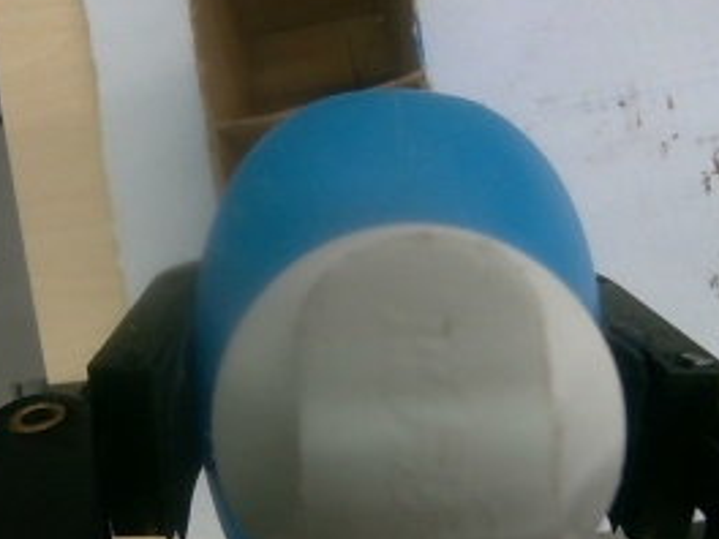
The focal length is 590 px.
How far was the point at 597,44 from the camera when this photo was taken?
16.28 inches

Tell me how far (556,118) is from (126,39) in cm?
31.9

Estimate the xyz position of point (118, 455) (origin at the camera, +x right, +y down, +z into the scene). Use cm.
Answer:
(-2.9, 2.2, 6.9)

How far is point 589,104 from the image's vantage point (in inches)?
16.35

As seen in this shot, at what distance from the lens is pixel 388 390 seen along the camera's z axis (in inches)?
2.35

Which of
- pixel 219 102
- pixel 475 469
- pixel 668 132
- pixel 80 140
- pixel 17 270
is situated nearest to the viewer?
pixel 475 469

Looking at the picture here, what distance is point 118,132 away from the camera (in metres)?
0.433

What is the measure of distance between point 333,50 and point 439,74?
0.077 metres

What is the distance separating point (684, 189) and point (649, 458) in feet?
1.293

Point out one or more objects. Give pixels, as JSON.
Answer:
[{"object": "bottle", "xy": [396, 191]}]

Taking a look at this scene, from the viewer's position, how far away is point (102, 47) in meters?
0.432

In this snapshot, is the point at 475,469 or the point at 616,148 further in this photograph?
the point at 616,148

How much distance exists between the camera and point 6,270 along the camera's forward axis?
3.726 ft

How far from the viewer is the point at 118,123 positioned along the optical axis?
433 millimetres

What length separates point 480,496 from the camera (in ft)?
0.192

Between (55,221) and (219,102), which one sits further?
(55,221)

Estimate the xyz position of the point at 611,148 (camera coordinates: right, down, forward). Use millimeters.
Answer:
(172, -83, 416)

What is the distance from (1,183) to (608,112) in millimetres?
1139
